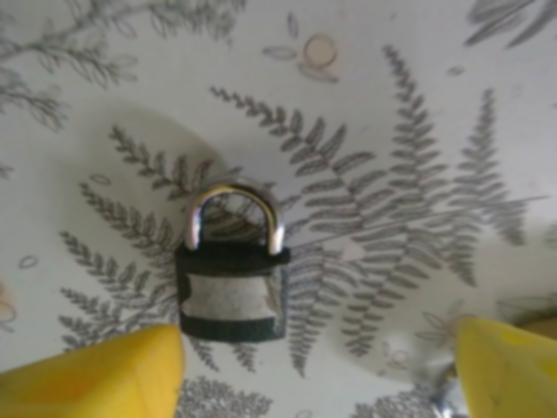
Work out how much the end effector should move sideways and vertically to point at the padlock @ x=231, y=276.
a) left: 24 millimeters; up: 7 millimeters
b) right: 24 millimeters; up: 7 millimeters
a
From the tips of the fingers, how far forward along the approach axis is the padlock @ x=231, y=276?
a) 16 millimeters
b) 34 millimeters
a
